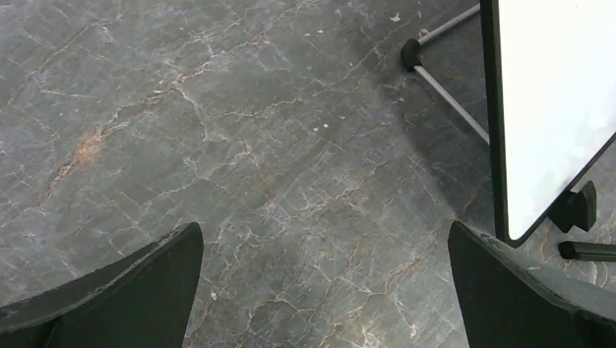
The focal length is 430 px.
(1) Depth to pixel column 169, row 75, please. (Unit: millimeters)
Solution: roughly 264mm
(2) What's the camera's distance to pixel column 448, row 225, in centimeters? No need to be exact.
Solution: roughly 26cm
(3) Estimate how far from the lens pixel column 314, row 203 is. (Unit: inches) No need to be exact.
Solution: roughly 10in
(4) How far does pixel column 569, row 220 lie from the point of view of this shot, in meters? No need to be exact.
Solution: roughly 0.26m
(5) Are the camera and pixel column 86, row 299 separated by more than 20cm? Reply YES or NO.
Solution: NO
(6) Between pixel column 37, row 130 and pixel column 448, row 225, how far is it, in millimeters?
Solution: roughly 237mm
